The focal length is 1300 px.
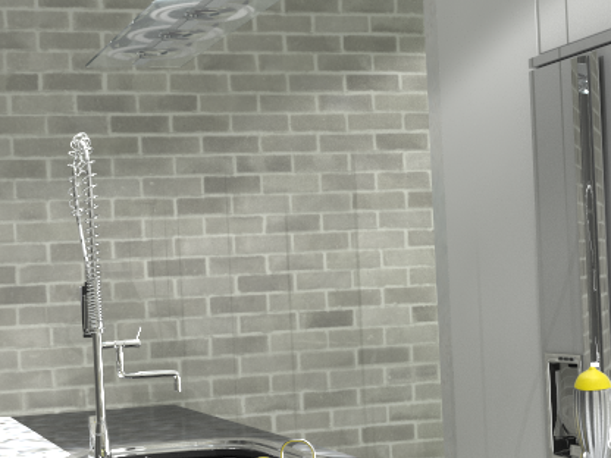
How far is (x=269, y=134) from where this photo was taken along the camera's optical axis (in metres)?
5.73

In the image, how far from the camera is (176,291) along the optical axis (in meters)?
5.54

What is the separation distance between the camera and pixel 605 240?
364 cm

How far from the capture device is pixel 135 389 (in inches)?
215

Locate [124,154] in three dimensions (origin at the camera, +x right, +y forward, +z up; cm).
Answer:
(-77, 550, 31)

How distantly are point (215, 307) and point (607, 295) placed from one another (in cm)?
232

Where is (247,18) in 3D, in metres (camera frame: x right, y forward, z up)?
(-0.15, 3.28, 0.52)

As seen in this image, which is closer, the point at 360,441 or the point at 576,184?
the point at 576,184

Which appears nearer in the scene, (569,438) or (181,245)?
(569,438)

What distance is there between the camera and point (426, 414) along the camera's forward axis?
5923mm

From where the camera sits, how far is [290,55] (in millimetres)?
5786

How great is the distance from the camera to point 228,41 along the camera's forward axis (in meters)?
5.69

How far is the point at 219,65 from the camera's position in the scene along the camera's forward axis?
18.6ft

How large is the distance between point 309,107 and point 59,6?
46.1 inches

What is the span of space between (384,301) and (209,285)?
82cm

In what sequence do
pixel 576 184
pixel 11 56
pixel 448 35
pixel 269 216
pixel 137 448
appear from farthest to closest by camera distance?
pixel 269 216 → pixel 11 56 → pixel 448 35 → pixel 576 184 → pixel 137 448

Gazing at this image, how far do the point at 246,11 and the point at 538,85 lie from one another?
3.82 feet

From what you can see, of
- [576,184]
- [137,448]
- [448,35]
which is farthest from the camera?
[448,35]

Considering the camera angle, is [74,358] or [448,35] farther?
[74,358]

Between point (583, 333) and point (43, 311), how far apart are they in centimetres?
246

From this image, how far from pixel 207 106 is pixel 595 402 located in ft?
14.3

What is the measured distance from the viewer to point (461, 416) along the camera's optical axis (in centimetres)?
459

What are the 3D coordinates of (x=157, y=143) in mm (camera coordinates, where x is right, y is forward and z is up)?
(-630, 5554, 366)
